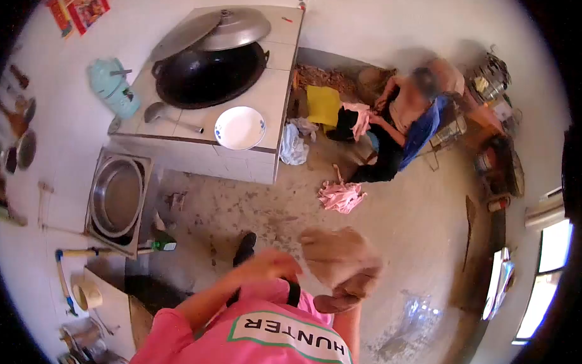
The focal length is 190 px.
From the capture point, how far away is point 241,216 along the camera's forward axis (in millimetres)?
1263

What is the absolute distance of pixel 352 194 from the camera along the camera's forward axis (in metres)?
1.323

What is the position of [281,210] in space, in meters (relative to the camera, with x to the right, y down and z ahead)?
(-0.065, 0.188, 1.291)

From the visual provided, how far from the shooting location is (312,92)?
4.962 ft

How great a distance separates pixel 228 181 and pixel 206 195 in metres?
0.189

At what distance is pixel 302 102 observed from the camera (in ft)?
4.875

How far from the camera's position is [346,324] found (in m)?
0.334

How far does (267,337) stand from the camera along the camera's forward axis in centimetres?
20.6

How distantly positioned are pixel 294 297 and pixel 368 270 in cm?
21.3

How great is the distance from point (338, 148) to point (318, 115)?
0.314 meters

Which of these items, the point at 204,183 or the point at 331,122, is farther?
the point at 331,122

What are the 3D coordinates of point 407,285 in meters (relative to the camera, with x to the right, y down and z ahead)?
(0.940, 0.832, 1.186)

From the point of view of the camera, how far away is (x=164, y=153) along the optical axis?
114.4 cm

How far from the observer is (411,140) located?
0.981 metres

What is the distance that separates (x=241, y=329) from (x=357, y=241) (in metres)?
0.236

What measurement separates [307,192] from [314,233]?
97.0cm

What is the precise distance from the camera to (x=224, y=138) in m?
0.677

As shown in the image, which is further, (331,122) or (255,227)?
(331,122)

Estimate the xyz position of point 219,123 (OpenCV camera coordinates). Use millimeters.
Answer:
(-273, -223, 688)

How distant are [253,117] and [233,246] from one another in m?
0.874
